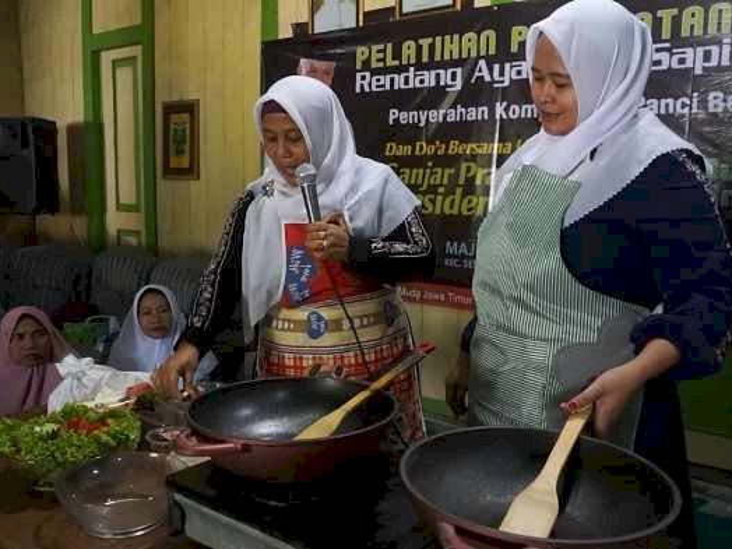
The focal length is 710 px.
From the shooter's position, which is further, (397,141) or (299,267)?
(397,141)

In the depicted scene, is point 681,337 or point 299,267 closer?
point 681,337

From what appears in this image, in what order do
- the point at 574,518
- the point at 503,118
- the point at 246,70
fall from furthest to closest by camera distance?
the point at 246,70 > the point at 503,118 > the point at 574,518

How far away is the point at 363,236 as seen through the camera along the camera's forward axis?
1.40m

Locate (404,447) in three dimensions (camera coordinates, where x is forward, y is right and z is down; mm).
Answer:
(942, 51, 230)

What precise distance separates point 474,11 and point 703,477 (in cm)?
160

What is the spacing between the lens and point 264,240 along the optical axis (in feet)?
4.60

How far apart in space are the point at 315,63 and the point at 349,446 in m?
2.29

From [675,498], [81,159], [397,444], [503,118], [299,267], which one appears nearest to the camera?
[675,498]

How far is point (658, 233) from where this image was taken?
0.90 metres

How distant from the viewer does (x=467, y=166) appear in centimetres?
239

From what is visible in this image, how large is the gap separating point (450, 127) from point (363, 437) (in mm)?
1821

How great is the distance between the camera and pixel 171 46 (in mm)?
3636

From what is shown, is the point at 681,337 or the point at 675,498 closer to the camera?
the point at 675,498

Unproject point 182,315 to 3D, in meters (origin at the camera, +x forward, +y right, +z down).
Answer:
(2.82, -0.72, 0.16)

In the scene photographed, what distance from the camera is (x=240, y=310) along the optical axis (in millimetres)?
1419

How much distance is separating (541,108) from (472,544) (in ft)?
2.36

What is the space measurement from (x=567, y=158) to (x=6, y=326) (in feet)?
6.93

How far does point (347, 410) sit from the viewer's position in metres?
0.86

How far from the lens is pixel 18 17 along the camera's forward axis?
15.6 ft

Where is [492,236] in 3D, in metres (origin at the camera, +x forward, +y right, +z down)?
(1.13, 0.20, -0.06)

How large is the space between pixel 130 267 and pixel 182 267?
0.41m

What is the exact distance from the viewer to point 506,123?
7.47 ft
